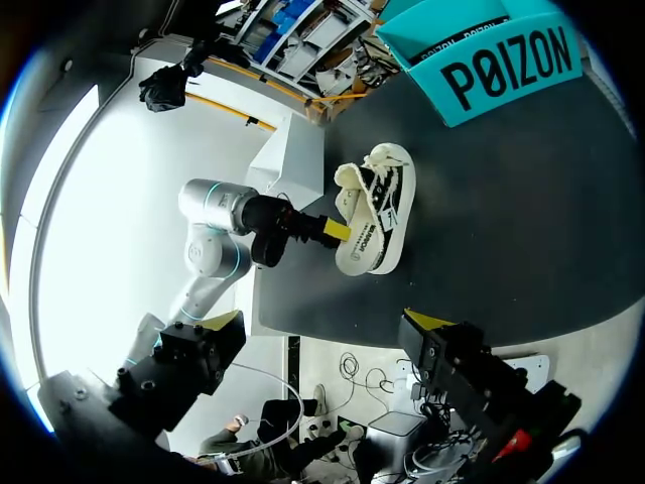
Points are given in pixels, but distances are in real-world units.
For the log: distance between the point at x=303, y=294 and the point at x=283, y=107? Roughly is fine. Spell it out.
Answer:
Two hundred eighteen centimetres
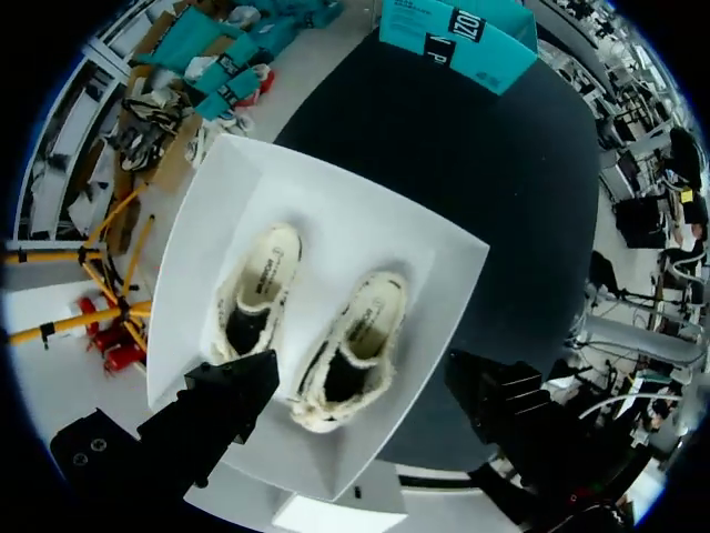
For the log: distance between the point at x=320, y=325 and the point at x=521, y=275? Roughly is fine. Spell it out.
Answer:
Thirty-five centimetres
